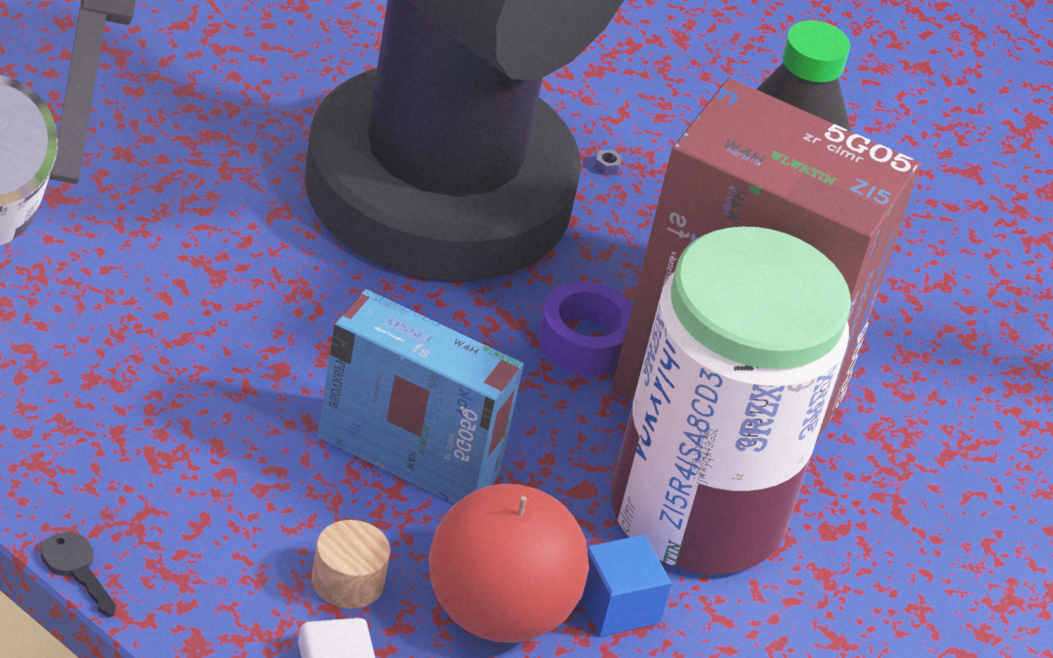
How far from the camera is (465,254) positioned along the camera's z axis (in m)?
1.446

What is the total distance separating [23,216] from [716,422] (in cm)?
31.3

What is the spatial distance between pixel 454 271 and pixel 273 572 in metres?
0.216

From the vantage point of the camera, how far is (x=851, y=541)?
4.515ft

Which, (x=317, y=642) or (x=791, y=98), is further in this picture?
(x=791, y=98)

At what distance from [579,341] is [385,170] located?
138mm

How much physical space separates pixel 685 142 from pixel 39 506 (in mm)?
337

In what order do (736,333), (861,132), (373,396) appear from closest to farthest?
(736,333) < (373,396) < (861,132)

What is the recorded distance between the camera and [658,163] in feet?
5.102

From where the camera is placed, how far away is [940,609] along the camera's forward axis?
1.354 metres

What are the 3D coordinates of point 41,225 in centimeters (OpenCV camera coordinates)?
(-24.2, -5.2, 144.5)

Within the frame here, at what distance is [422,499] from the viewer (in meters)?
1.352

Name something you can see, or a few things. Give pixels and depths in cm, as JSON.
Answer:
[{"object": "nut", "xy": [611, 161], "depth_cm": 154.8}, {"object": "jar", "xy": [730, 398], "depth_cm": 126.1}]

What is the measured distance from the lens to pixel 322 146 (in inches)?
57.80

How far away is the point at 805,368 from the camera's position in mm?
1259

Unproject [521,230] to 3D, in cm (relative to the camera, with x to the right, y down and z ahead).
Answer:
(-0.3, -4.9, 145.1)

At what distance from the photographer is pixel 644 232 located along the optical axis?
1.513m

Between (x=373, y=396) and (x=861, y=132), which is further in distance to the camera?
(x=861, y=132)
